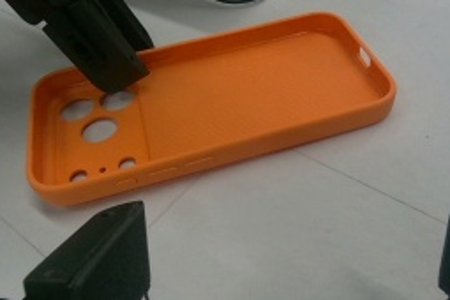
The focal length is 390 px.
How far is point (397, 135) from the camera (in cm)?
16.0
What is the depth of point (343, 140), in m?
0.161
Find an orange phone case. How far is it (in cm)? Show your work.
Location: (253, 90)
Endpoints: (29, 147), (375, 56)
Size in the image = √((375 − 29)² + (147 − 56)²) = 358 px
True size ≈ 15.6 cm
Depth = focal length × true size / size in the image = 390 × 15.6 / 358 = 17.0 cm
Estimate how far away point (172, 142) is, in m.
0.164
